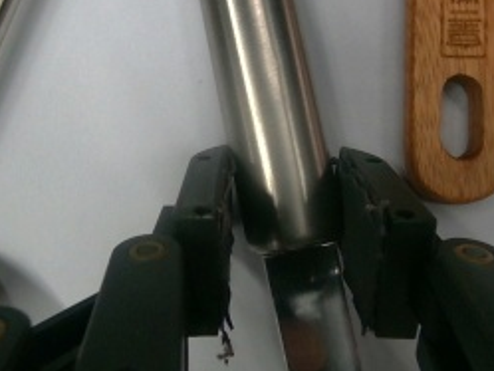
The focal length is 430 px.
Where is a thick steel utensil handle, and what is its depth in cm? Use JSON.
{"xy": [286, 189], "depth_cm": 8.6}
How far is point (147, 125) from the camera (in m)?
0.11
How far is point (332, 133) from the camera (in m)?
0.11
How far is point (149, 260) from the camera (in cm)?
6.7
